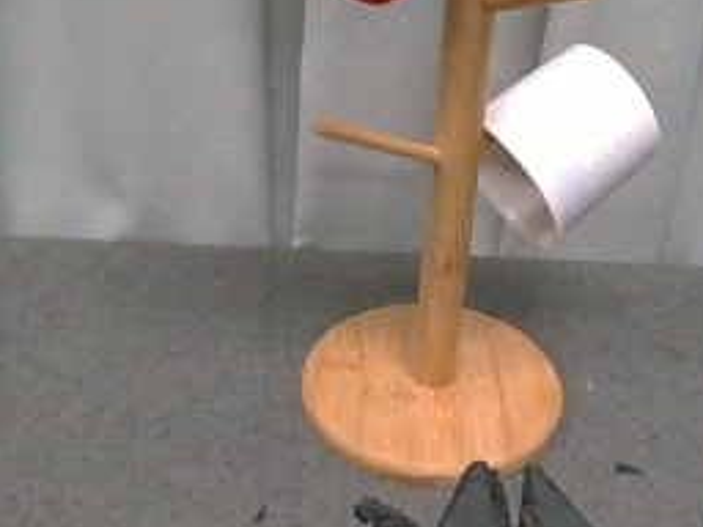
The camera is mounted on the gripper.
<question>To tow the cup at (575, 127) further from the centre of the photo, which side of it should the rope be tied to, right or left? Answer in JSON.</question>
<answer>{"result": "right"}</answer>
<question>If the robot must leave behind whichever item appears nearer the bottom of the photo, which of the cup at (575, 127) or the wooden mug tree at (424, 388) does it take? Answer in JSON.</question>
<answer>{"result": "the cup"}</answer>
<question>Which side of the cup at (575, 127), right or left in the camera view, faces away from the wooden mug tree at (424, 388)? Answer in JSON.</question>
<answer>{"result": "right"}</answer>
